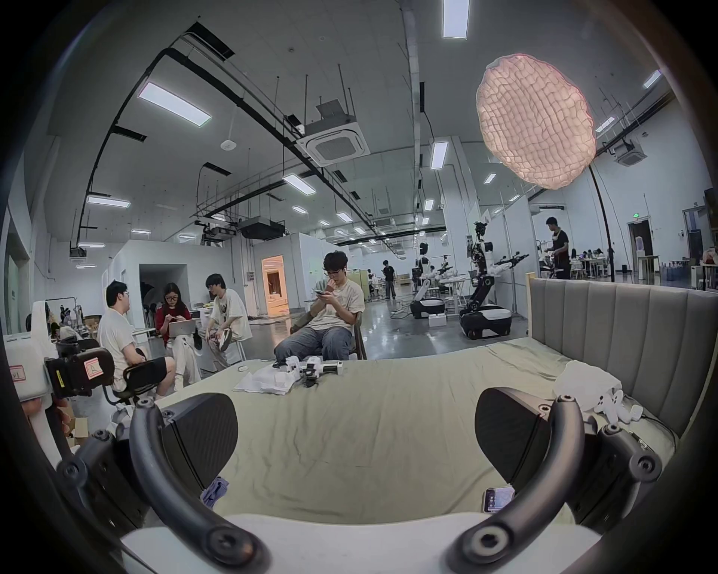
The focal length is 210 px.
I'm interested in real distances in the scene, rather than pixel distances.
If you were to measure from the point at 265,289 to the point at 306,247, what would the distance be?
2.313 meters

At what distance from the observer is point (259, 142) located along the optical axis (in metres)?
4.659

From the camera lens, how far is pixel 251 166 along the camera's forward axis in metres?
5.658

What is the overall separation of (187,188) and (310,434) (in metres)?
9.032

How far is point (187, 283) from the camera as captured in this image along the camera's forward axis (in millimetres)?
5904

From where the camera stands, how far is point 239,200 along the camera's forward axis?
206.72 inches

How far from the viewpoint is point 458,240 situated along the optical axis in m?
5.656

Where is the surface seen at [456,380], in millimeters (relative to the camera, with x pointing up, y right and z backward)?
(-398, 415, -798)

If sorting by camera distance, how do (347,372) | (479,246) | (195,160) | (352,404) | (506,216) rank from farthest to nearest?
(195,160), (506,216), (479,246), (347,372), (352,404)

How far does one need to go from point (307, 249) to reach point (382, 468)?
799.3cm

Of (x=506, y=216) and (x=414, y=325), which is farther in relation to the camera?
(x=414, y=325)

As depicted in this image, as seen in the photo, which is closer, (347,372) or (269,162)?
(347,372)

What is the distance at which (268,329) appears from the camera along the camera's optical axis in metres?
5.444

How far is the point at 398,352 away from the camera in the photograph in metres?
2.635

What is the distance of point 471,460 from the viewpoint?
364 mm

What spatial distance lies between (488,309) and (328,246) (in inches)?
276.16

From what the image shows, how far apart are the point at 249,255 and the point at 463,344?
8.160m

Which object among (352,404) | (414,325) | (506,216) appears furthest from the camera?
(414,325)

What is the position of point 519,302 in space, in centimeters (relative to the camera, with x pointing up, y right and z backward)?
(-24.3, 261.2, -282.7)

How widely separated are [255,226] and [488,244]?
6.979m

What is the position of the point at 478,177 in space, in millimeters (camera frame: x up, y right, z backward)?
(4035, 4370, -6310)

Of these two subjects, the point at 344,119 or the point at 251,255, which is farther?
the point at 251,255

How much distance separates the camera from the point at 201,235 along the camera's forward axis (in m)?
6.733
